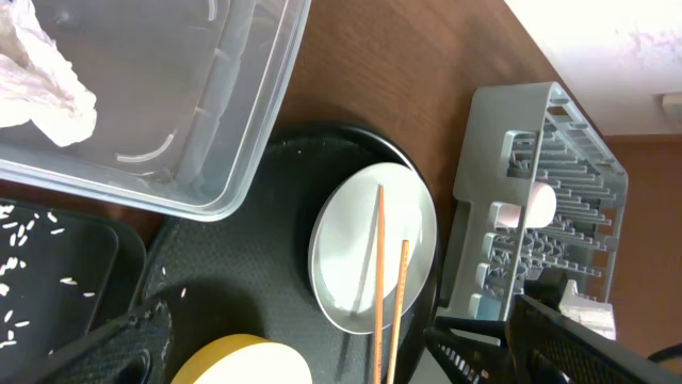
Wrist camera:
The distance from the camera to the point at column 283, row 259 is 0.322 m.
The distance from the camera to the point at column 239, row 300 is 0.296 m.
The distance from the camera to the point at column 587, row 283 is 0.733 m.
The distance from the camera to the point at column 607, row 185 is 0.747 m.
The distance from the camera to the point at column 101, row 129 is 0.222 m.
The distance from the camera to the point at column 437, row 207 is 0.473 m.
